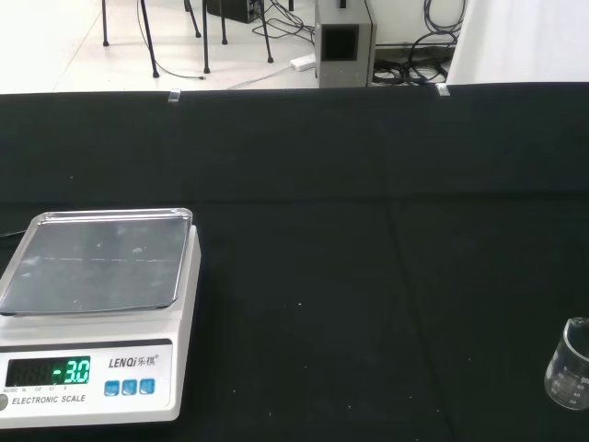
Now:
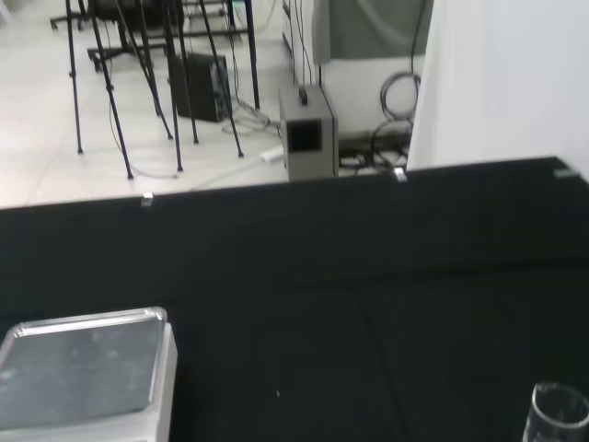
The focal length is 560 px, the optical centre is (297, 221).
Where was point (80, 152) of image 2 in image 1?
[106, 44]
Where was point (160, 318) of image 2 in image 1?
[186, 218]
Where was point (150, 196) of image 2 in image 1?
[178, 93]
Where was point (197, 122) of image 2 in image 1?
[227, 20]
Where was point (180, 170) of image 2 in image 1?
[207, 72]
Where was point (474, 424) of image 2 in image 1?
[497, 350]
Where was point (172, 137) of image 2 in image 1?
[200, 35]
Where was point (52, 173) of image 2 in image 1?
[78, 64]
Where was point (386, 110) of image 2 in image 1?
[429, 21]
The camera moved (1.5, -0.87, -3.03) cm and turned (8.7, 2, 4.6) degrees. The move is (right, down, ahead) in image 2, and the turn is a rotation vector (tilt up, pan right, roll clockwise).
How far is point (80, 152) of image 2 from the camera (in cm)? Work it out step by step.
Match in image 1: (106, 44)
Lens distortion: small
Without the rotation = (106, 44) rotated by (-8.7, -2, -4.6) degrees = (81, 148)
Shift in y = 148 − 152 = -4 px, too small to triangulate
Depth ≈ 298.2 cm
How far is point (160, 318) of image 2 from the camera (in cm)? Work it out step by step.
Match in image 1: (186, 218)
Lens distortion: small
Without the rotation = (186, 218) rotated by (-8.7, -2, -4.6) degrees = (168, 314)
Shift in x = 168 − 160 = 8 px, too small to triangulate
Depth ≈ 67.0 cm
